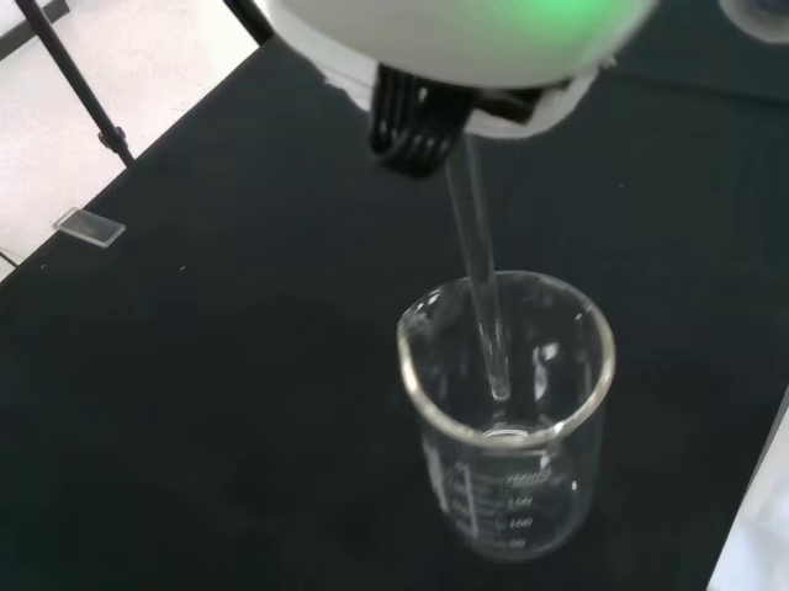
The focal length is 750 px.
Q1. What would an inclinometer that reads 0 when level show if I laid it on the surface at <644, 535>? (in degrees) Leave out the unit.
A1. 0

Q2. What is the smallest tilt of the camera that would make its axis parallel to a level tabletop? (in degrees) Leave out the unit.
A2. 49

